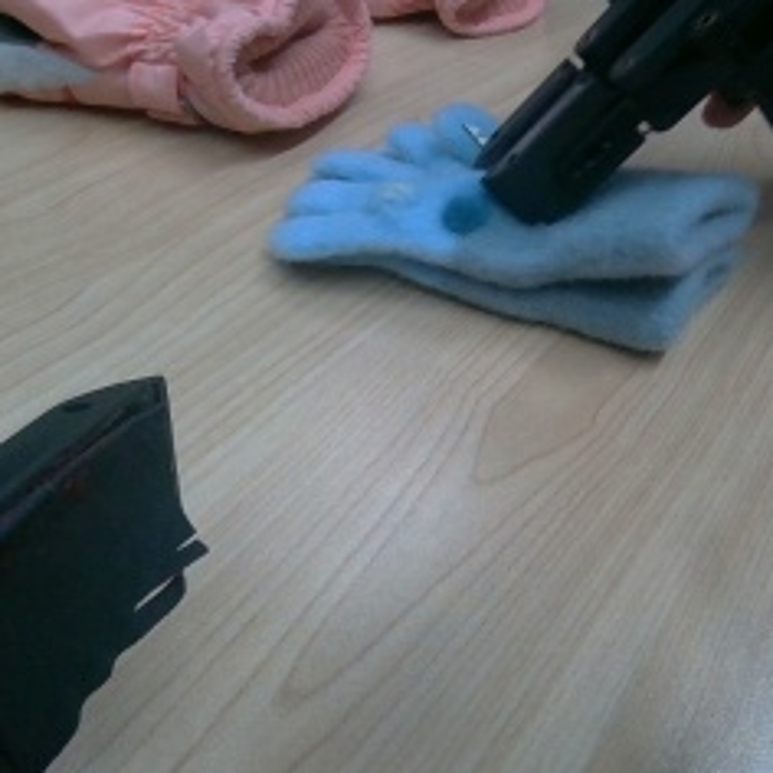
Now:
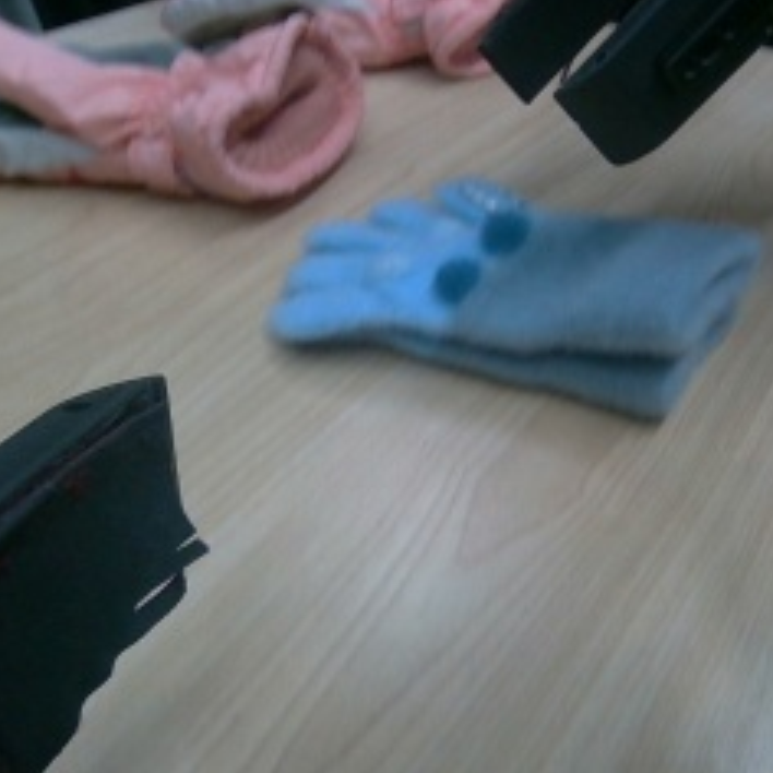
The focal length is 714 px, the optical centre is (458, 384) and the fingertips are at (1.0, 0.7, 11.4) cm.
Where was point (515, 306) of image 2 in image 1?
[519, 242]
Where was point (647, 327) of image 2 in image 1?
[645, 246]
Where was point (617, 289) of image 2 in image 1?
[615, 218]
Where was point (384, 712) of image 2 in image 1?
[401, 619]
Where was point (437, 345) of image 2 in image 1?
[440, 275]
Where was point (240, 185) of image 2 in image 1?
[248, 113]
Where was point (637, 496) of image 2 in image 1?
[648, 429]
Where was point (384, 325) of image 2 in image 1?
[387, 250]
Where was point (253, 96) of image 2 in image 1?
[267, 22]
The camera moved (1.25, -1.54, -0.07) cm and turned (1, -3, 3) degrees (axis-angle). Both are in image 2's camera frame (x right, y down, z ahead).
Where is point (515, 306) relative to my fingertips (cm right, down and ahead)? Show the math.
In image 1: (519, 242)
Lens distortion: small
Corrected for the turn = (519, 242) rotated by (-1, 3, -3) degrees = (549, 250)
Parallax in y = 250 - 306 = -56 px
Pixels from centre = 250 - 384 = -134 px
Depth = (focal length * move down - pixels from centre * move ahead) / parallax = (714 * (-1.54) - (-134) * (-0.07)) / (-56) = (-1099.56 - 9.38) / (-56) = -1108.94 / (-56) = 19.8 cm
Right of the camera = (x - centre x) * depth / focal length = (515 - 458) * 19.8 / 714 = 1.6 cm
Down from the camera = (y - centre y) * depth / focal length = (306 - 384) * 19.8 / 714 = -2.2 cm
Offset = (right, down, depth) - fingertips = (1.6, -2.2, 19.8) - (1.0, 0.7, 11.4) = (0.6, -2.9, 8.4) cm
Is that point where the fingertips would close? no
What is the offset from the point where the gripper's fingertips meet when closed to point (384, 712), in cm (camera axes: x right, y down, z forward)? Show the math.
In image 1: (401, 619)
Lens distortion: small
Corrected for the turn = (401, 619) rotated by (-1, 3, -3) degrees = (451, 634)
Parallax in y = 634 - 712 = -78 px
Pixels from centre = 634 - 384 = 250 px
Depth = (focal length * move down - pixels from centre * move ahead) / parallax = (714 * (-1.54) - 250 * (-0.07)) / (-78) = (-1099.56 - (-17.5)) / (-78) = -1082.06 / (-78) = 13.9 cm
Right of the camera = (x - centre x) * depth / focal length = (384 - 458) * 13.9 / 714 = -1.4 cm
Down from the camera = (y - centre y) * depth / focal length = (712 - 384) * 13.9 / 714 = 6.4 cm
Offset = (right, down, depth) - fingertips = (-1.4, 6.4, 13.9) - (1.0, 0.7, 11.4) = (-2.4, 5.7, 2.5) cm
Is that point where the fingertips would close? no
